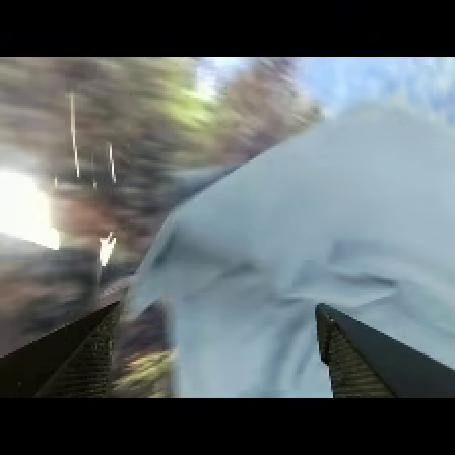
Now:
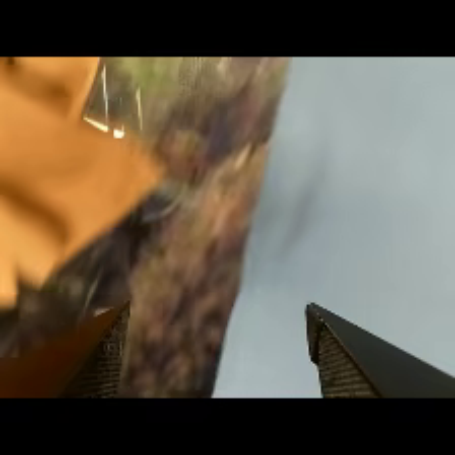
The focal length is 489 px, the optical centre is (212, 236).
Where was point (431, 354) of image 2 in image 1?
out of view
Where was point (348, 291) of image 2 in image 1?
out of view
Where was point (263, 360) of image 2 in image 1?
out of view
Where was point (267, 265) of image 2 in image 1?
out of view
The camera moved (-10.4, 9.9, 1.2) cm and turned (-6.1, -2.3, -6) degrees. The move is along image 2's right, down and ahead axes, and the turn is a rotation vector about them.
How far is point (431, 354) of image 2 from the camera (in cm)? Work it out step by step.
Match in image 1: out of view, so can't triangulate
Depth ~ 37.6 cm
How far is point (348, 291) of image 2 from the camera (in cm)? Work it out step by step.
Match in image 1: out of view, so can't triangulate
Depth ~ 34.5 cm
